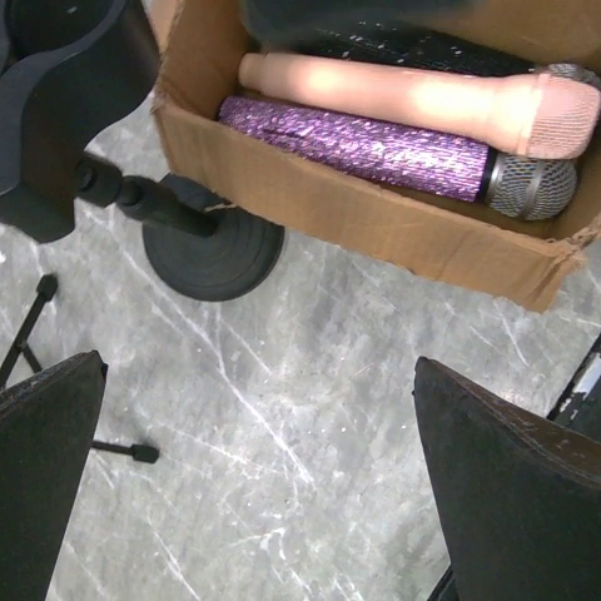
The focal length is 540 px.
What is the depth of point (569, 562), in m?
0.070
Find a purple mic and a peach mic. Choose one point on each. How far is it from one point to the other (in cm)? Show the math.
Purple mic: at (430, 162), depth ≈ 34.7 cm
Peach mic: at (529, 113), depth ≈ 29.7 cm
Difference across the image ≈ 4.4 cm
Depth difference = 34.7 − 29.7 = 5.0 cm
Straight-line distance = √(difference across the image² + depth difference²) = √(4.4² + 5.0²) = 6.7 cm
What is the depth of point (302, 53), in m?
0.383
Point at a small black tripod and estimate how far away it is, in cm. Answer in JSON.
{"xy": [145, 453], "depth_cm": 42.0}
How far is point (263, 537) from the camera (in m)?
0.418
